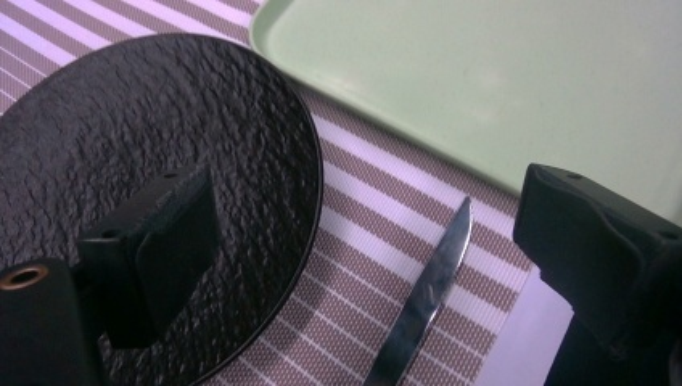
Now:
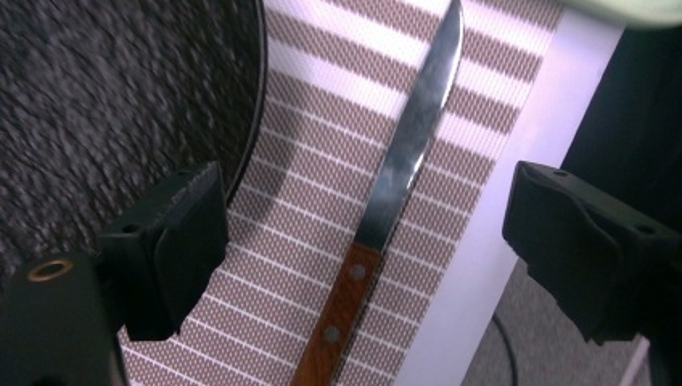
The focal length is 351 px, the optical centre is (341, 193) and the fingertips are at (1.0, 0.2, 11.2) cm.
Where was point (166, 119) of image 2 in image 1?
[231, 251]
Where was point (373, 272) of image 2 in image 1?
out of view
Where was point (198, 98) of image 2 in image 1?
[260, 240]
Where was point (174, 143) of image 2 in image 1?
[232, 271]
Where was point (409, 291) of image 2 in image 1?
out of view
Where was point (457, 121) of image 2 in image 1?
[464, 293]
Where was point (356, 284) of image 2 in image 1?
out of view
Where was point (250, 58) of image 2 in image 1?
[305, 219]
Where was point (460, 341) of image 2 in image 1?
out of view
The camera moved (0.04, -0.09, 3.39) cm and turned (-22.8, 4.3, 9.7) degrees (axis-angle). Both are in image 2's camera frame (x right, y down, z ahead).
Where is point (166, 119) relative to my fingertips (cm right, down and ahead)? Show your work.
Same point in image 1: (231, 251)
Lens distortion: small
Without the rotation = (231, 251) rotated by (22.8, -4.3, -9.7) degrees = (200, 130)
Parallax in x = 200 − 166 = 34 px
Pixels from centre = 200 − 341 = -141 px
Depth = (focal length × move right − pixels from centre × move ahead) ÷ parallax = (351 × 0.04 − (-141) × 3.39) ÷ 34 = (14.04 − (-477.99)) ÷ 34 = 492.03 ÷ 34 = 14.5 cm
Right of the camera = (x − centre x) × depth ÷ focal length = (166 − 341) × 14.5 ÷ 351 = -7.2 cm
Down from the camera = (y − centre y) × depth ÷ focal length = (119 − 193) × 14.5 ÷ 351 = -3.1 cm
Offset = (right, down, depth) − fingertips = (-7.2, -3.1, 14.5) − (1.0, 0.2, 11.2) = (-8.2, -3.3, 3.3) cm
Would closing now pinch that exact spot? no
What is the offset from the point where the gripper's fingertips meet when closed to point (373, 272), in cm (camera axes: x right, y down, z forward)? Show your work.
Same point in image 1: out of view, so can't triangulate
Depth ≈ 14.1 cm
Right of the camera = (x − centre x) × depth ÷ focal length = (373 − 341) × 14.1 ÷ 351 = 1.3 cm
Down from the camera = (y − centre y) × depth ÷ focal length = (272 − 193) × 14.1 ÷ 351 = 3.2 cm
Offset = (right, down, depth) − fingertips = (1.3, 3.2, 14.1) − (1.0, 0.2, 11.2) = (0.3, 3.0, 2.9) cm
Would closing now pinch that exact spot? no
